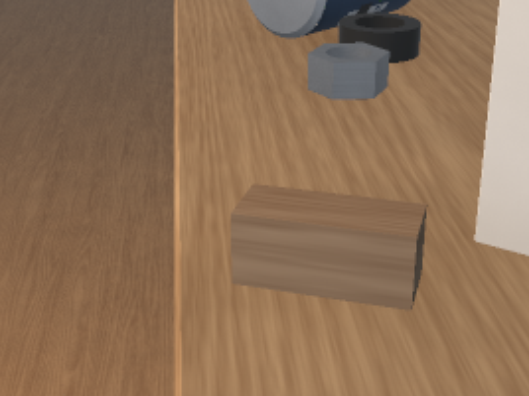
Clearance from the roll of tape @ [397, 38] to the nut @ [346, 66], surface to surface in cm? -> 3.1 cm
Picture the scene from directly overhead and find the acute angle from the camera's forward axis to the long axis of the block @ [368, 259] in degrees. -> 74°
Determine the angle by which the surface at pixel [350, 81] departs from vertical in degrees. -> 0°
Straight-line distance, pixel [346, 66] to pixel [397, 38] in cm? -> 7.8 cm
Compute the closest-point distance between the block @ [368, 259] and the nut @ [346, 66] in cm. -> 17.3 cm
